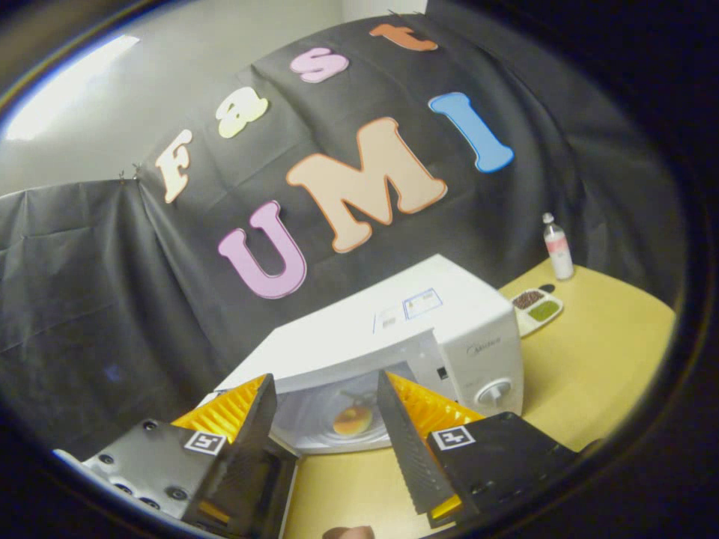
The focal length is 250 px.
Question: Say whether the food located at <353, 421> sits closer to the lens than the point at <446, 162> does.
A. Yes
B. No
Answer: A

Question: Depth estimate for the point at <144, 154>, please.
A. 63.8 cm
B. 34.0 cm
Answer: A

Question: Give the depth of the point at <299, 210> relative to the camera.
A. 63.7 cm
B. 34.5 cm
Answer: A

